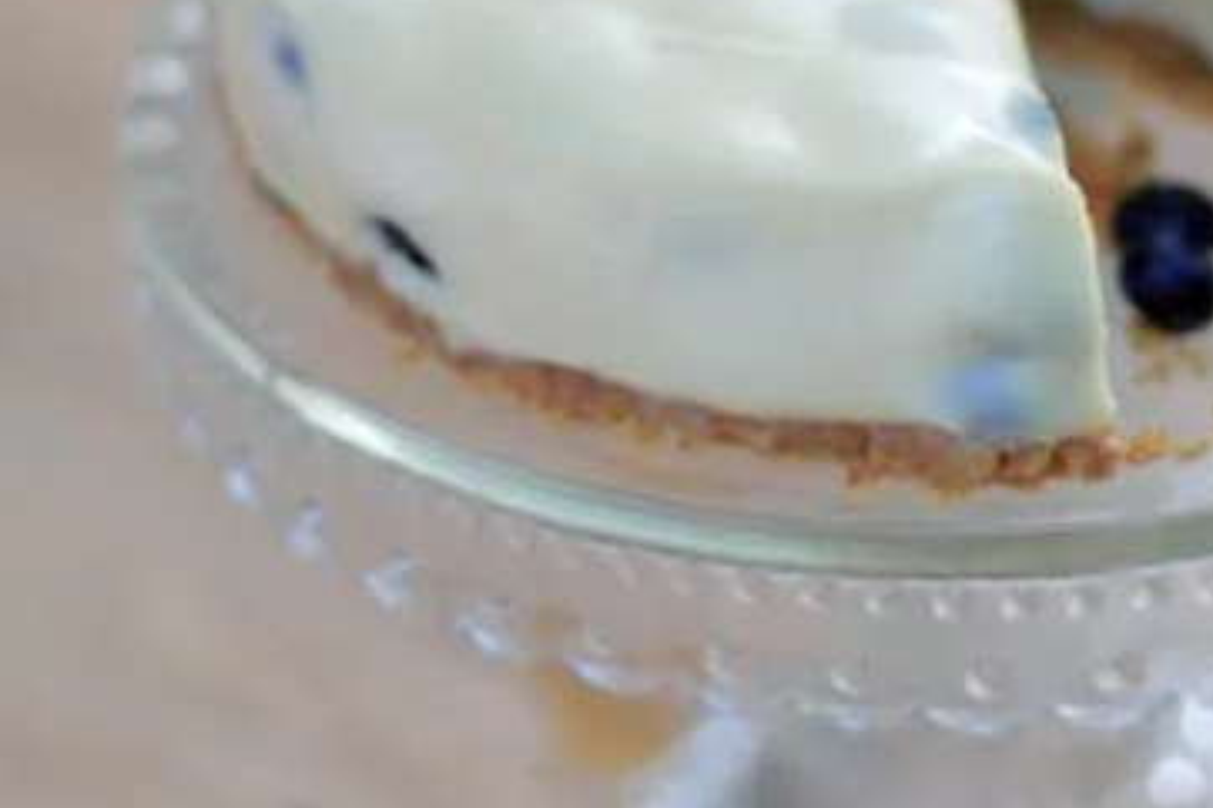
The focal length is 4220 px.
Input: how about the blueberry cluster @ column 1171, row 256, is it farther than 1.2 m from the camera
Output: Nope
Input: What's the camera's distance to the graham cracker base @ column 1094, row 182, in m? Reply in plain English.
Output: The distance from the camera to the graham cracker base @ column 1094, row 182 comes out to 0.651 m.
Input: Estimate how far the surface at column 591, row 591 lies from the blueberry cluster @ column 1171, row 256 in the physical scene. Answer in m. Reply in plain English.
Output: The Euclidean distance from the blueberry cluster @ column 1171, row 256 to the surface at column 591, row 591 measures 0.097 m.
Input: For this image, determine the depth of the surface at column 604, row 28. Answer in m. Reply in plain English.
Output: The scene depth at the surface at column 604, row 28 is 0.580 m.
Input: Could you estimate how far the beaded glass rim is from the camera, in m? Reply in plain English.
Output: The distance from the camera to the beaded glass rim comes out to 0.545 m.
